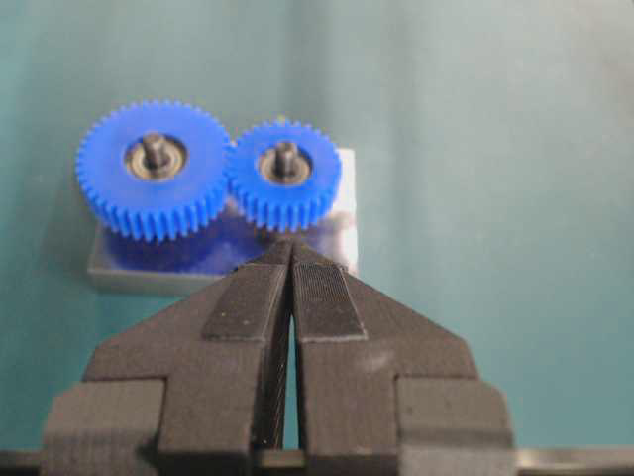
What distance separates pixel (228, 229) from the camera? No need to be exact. Around 14 in
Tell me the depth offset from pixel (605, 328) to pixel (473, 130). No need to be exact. Around 3 in
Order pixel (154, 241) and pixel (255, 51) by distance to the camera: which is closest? Pixel (154, 241)
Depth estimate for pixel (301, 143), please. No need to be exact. Around 14 in
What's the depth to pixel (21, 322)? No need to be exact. Around 13 in
